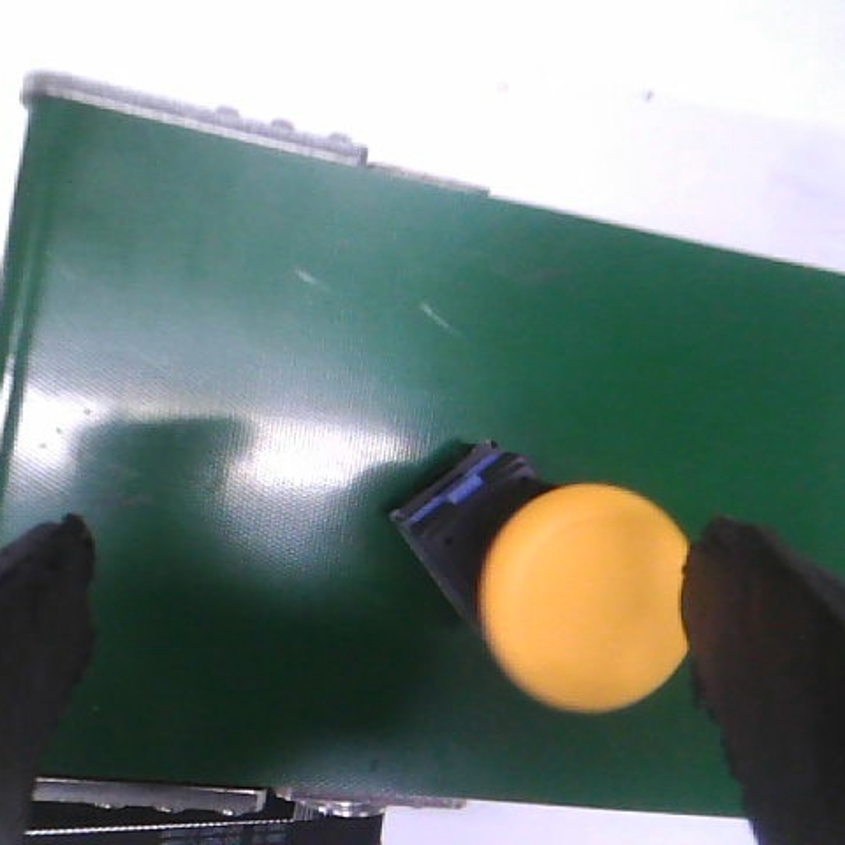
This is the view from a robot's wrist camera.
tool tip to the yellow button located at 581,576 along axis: 3.9 cm.
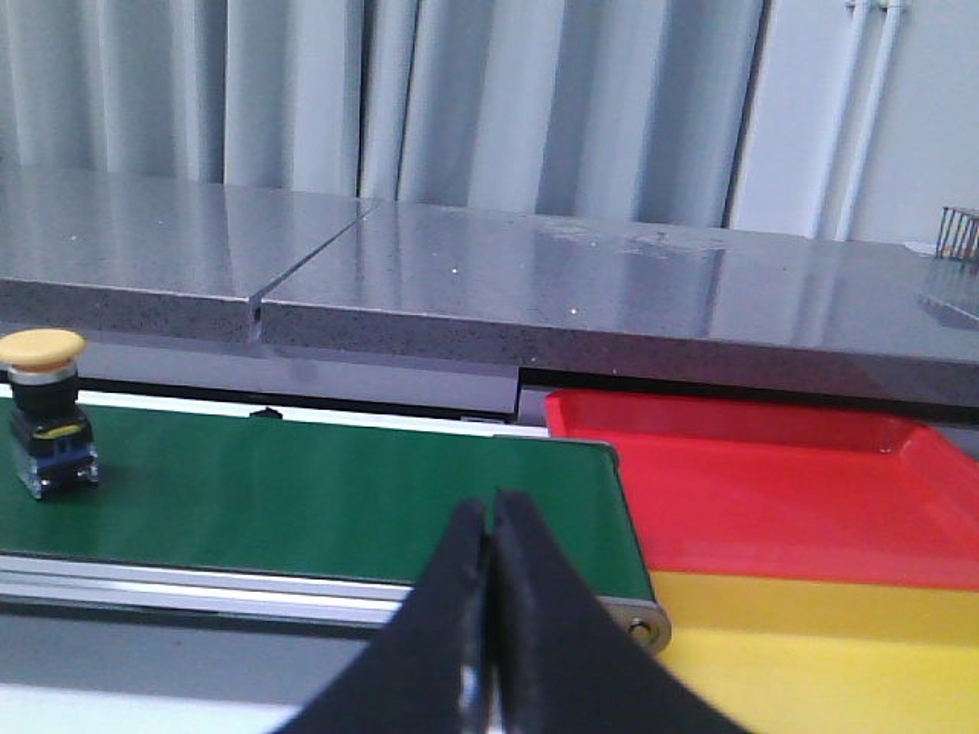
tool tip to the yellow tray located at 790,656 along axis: 21.6 cm.
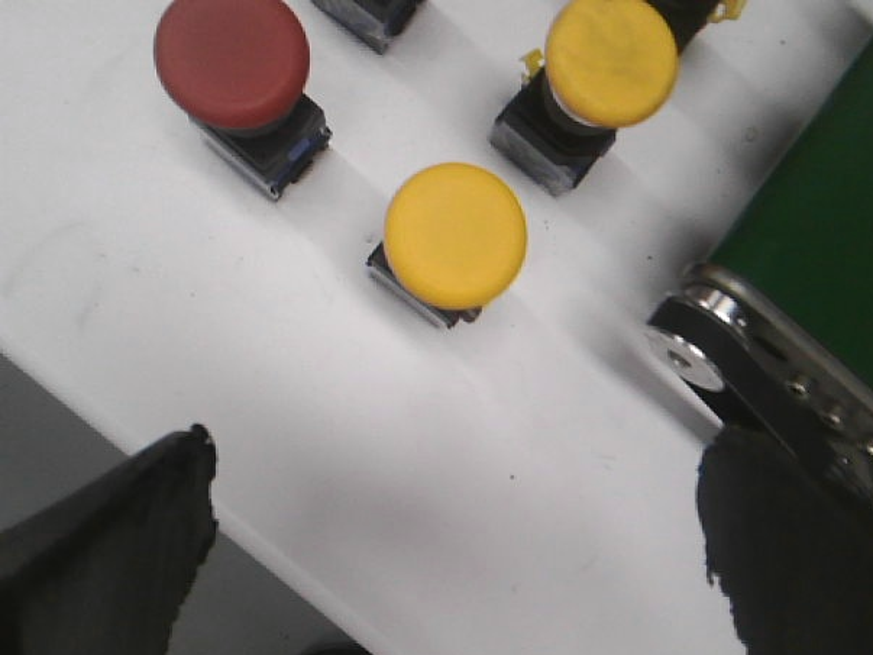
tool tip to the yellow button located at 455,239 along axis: 8.7 cm.
